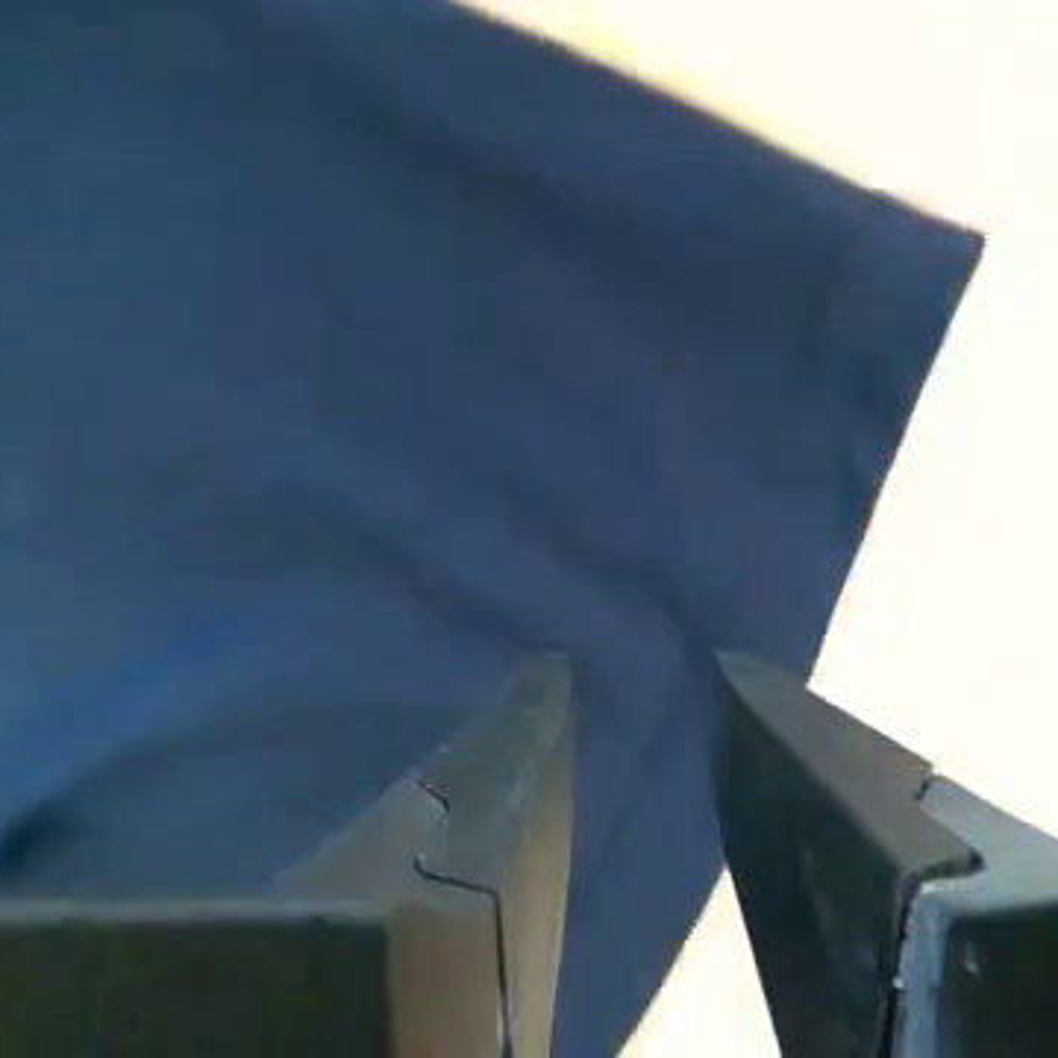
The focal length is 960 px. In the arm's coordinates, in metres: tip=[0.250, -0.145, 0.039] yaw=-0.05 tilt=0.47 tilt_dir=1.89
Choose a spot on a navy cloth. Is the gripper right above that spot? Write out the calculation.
Navy cloth: at (245, 362)
Going straight down, the gripper lands at: (674, 668)
Gap right in the picture ≈ -0.076 m
Gap up in the picture ≈ 0.053 m
Picture right, in the arm's axes = (cos(yaw), sin(yaw)) = (cos(-0.05), sin(-0.05)) = (0.999, -0.050)
Picture up, in the arm's axes = (-sin(yaw), cos(yaw)) = (0.050, 0.999)
Move = gap right · picture right + gap up · picture up = -0.076 · (0.999, -0.050) + 0.053 · (0.050, 0.999) = (-0.073, 0.057) m
New position = tip + move = (0.250, -0.145) + (-0.073, 0.057) = (0.177, -0.088) m
Length of the move = √((-0.073)² + 0.057²) = 0.093 m
Lined up (within 0.02 m)? 0.093 ≥ 0.02, so no
